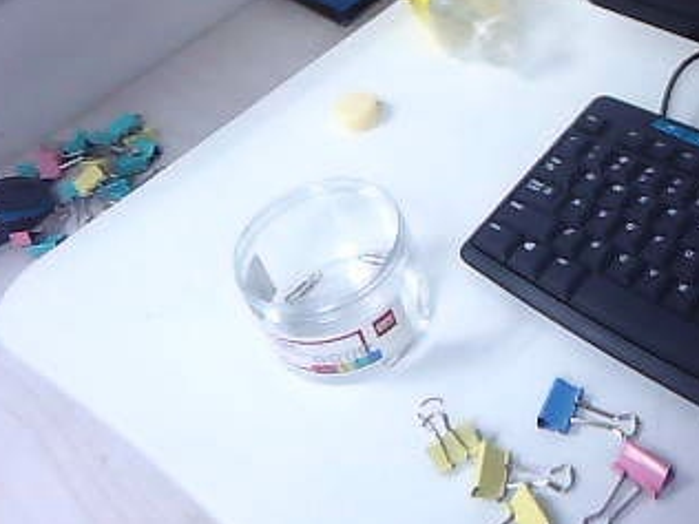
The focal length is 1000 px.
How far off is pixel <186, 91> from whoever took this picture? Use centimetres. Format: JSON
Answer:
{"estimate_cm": 92.6}
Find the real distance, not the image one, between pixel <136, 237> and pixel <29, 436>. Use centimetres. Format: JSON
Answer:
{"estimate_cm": 14.6}
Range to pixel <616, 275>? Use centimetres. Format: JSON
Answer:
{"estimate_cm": 53.4}
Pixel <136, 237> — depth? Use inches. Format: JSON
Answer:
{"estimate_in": 28.1}
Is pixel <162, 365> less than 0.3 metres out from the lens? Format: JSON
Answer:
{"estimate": false}
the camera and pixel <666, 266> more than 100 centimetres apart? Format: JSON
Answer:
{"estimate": false}
